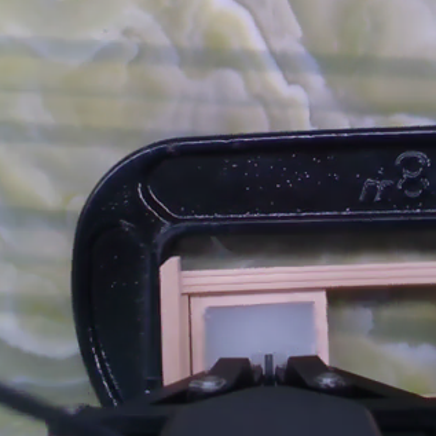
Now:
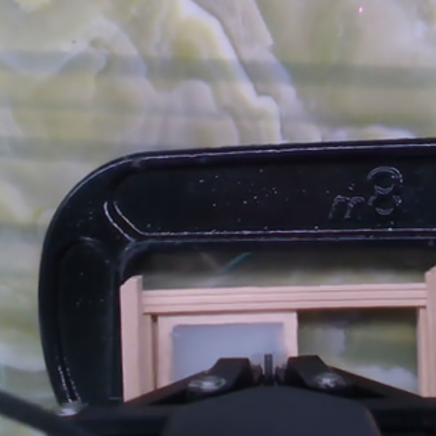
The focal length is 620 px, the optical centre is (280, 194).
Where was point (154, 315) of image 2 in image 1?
[190, 296]
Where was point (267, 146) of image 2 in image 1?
[299, 132]
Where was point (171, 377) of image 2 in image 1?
[203, 360]
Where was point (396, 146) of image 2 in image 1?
[424, 132]
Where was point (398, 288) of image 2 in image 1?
[425, 266]
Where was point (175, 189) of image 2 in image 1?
[210, 173]
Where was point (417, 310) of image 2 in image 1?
out of view
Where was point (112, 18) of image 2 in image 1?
[144, 8]
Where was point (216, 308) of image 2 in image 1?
[254, 287]
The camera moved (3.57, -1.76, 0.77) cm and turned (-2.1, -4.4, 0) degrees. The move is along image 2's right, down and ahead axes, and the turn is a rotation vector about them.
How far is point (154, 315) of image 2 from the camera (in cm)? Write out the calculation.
Same point in image 1: (190, 296)
Lens distortion: small
With the camera's turn undone = (190, 296) rotated by (2.1, 4.4, 0) degrees = (239, 272)
Disparity in x = 239 − 154 = 85 px
Pixels from centre = 239 − 280 = -41 px
Depth = (focal length × move right − pixels from centre × move ahead) / disparity = (620 × 3.57 − (-41) × 0.77) / 85 = (2213.4 − (-31.57)) / 85 = 2244.97 / 85 = 26.4 cm
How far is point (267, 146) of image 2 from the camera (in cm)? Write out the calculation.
Same point in image 1: (299, 132)
Lens distortion: small
With the camera's turn undone = (299, 132) rotated by (2.1, 4.4, 0) degrees = (347, 109)
Disparity in x = 347 − 267 = 80 px
Pixels from centre = 347 − 280 = 67 px
Depth = (focal length × move right − pixels from centre × move ahead) / disparity = (620 × 3.57 − 67 × 0.77) / 80 = (2213.4 − 51.59) / 80 = 2161.81 / 80 = 27.0 cm
